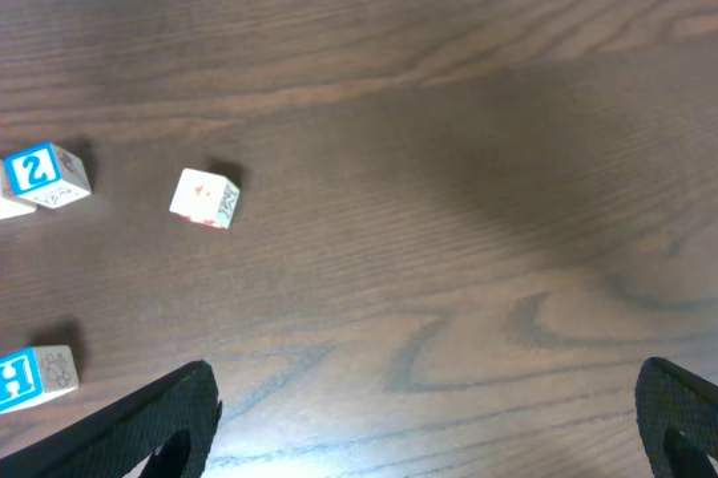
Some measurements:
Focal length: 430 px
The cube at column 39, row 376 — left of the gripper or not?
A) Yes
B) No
A) Yes
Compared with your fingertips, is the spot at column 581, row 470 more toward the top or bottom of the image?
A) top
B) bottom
B) bottom
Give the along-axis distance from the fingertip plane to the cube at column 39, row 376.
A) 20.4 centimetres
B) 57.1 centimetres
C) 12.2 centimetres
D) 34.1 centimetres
C) 12.2 centimetres
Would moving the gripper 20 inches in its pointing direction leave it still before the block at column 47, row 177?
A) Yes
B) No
B) No
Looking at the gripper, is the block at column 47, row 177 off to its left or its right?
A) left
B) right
A) left
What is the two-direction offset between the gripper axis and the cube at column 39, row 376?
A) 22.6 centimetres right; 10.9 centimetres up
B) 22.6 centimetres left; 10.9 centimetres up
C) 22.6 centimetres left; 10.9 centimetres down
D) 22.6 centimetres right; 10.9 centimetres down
C) 22.6 centimetres left; 10.9 centimetres down
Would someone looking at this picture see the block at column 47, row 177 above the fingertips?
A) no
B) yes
B) yes
